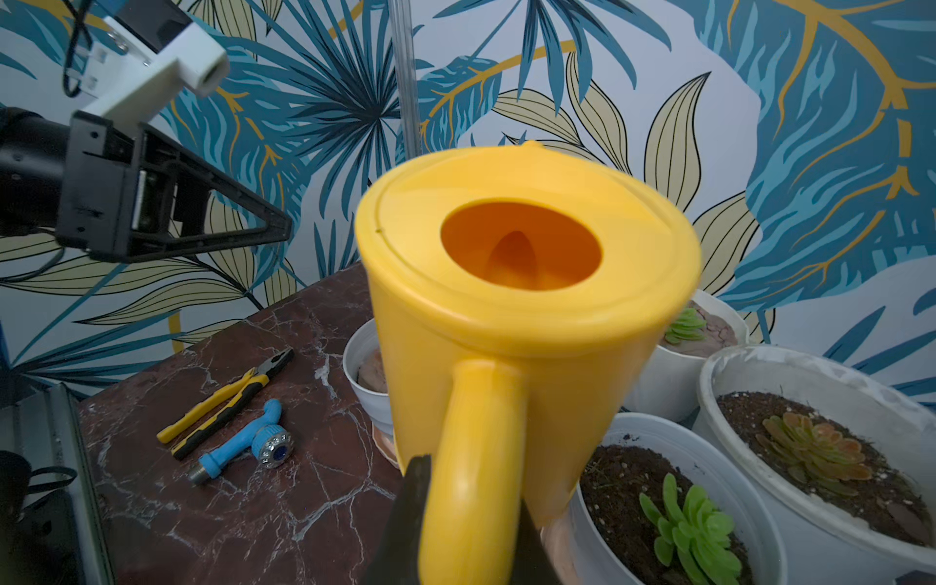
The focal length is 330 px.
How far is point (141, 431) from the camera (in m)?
0.422
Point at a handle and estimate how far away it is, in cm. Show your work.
Pixel: (473, 502)
Edge pixels: (433, 469), (522, 481)
Size in pixels = sqrt((522 - 433)^2 + (481 - 469)^2) = 90 px
True size ≈ 1.5 cm
Depth = focal length * true size / size in pixels = 330 * 1.5 / 90 = 5.5 cm
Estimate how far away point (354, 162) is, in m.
0.740
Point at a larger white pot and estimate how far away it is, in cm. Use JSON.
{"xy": [661, 395], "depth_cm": 36.6}
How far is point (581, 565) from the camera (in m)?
0.254
